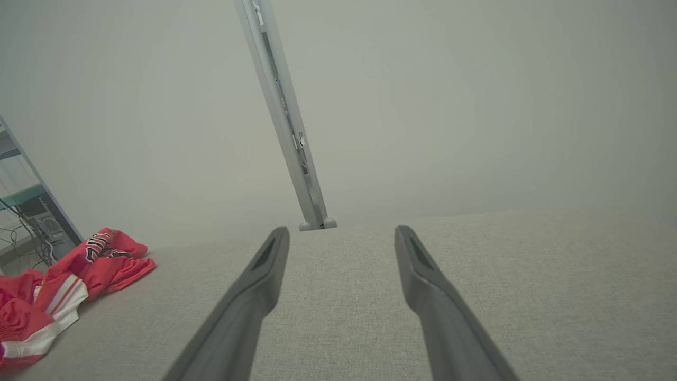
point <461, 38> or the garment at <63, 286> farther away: point <461, 38>
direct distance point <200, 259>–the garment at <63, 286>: 7.3in
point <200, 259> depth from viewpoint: 17.8in
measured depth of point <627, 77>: 18.8in
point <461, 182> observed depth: 25.2in
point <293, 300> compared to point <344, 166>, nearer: point <293, 300>
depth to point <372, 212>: 28.7in
